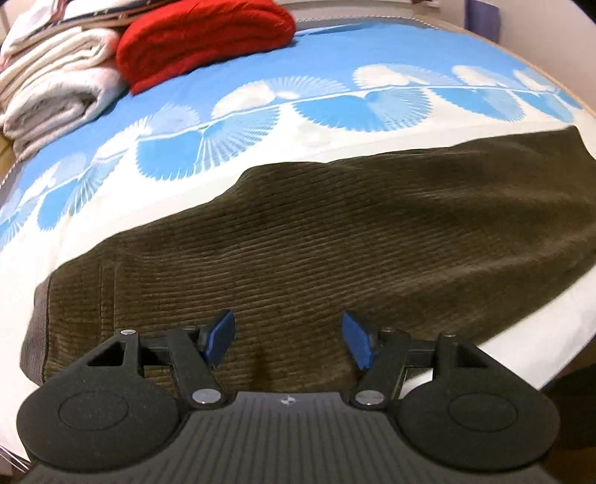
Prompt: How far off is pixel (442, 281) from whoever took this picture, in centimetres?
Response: 20.4 centimetres

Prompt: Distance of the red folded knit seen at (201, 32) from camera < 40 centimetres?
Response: no

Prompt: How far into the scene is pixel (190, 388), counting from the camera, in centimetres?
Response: 6.2 centimetres

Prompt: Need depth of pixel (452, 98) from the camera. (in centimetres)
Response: 43.3 centimetres

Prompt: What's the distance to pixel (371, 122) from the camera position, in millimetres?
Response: 396 millimetres

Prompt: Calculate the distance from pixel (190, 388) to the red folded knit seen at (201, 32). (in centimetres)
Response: 89.7 centimetres

